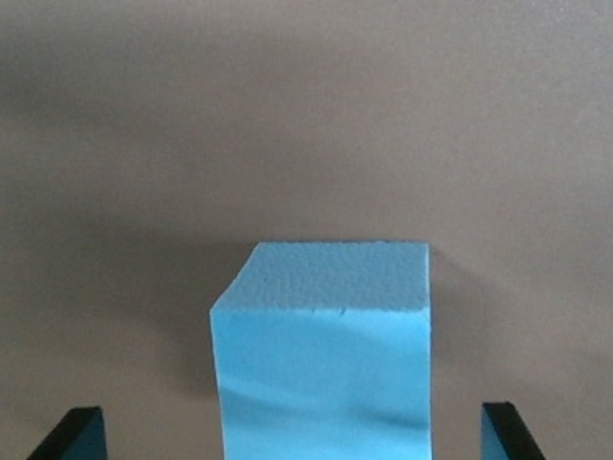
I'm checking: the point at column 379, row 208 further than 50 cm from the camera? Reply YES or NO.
NO.

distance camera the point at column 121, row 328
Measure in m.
Roughly 0.243 m.

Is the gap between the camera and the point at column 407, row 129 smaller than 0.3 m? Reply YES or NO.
YES.

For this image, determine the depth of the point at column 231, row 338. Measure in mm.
Roughly 159 mm.

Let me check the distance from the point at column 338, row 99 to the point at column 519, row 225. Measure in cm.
Roughly 7.3 cm.

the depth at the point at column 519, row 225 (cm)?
Roughly 20.8 cm.

